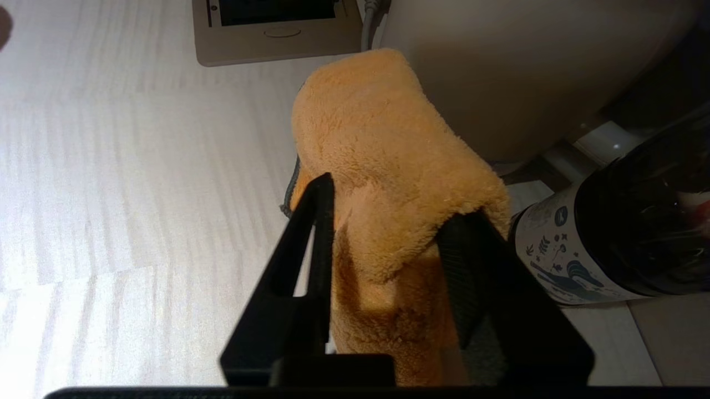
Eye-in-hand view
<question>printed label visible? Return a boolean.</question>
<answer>True</answer>
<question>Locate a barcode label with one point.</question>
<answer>No barcode label in view.</answer>
